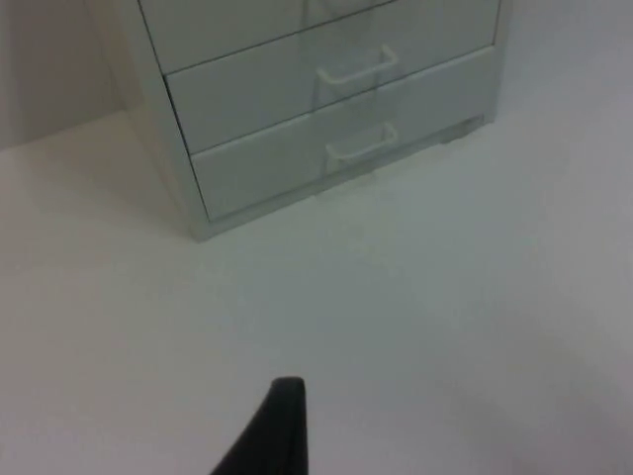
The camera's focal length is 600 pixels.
[request] How far do you reckon pixel (x=582, y=357) is from pixel (x=338, y=460)? Report lengths in metres.
[reply] 0.199
[request] From this vantage point, how far off is pixel (x=114, y=241)? Report lengths in metres.
[reply] 0.585
[request] Distance of pixel (x=582, y=357) from the lens? Report lengths in metres.
[reply] 0.460
